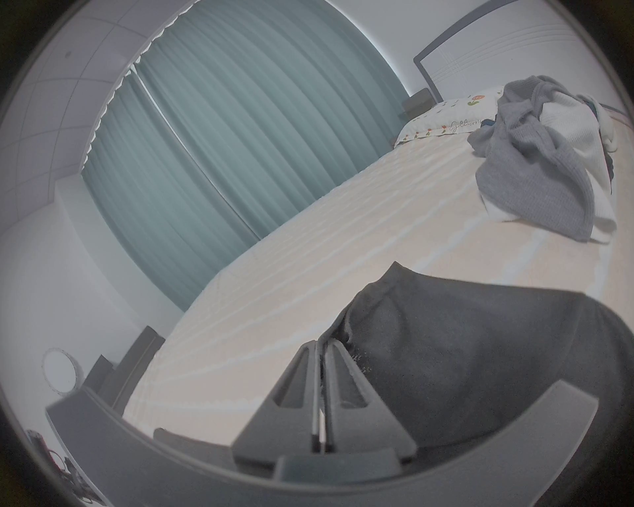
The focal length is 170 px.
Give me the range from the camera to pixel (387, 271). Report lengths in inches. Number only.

7.4

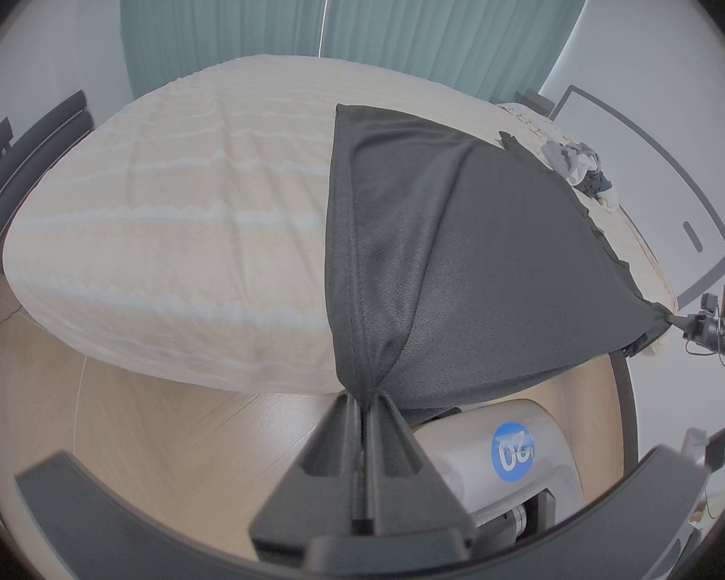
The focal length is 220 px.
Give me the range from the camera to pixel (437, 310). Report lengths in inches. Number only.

5.8

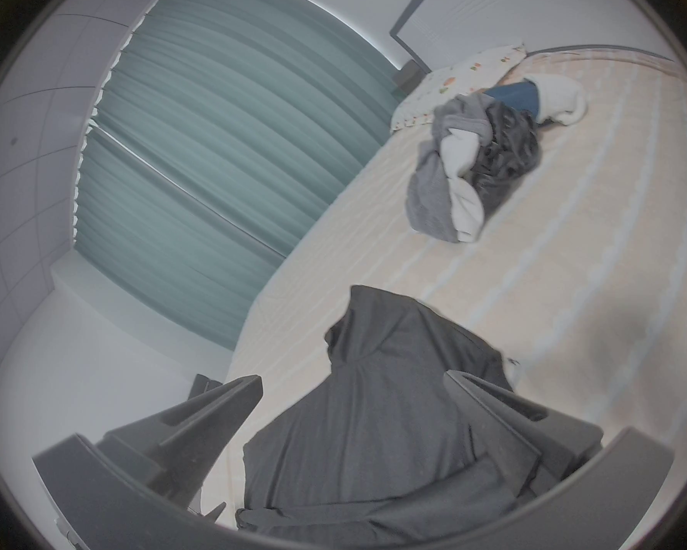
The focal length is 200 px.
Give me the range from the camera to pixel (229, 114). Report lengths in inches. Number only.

41.8

